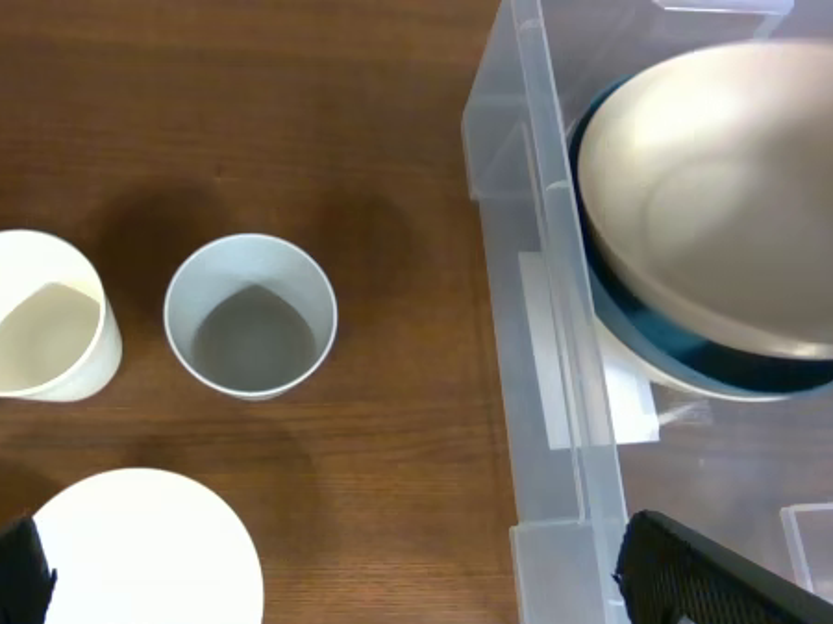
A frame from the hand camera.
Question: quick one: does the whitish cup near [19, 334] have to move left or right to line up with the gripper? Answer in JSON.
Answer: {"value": "right"}

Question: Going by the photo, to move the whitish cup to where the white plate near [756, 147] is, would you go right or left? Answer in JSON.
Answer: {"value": "right"}

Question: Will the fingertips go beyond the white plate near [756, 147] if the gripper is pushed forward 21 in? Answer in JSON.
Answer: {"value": true}

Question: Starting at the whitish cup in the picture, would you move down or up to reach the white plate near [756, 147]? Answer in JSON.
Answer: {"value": "up"}

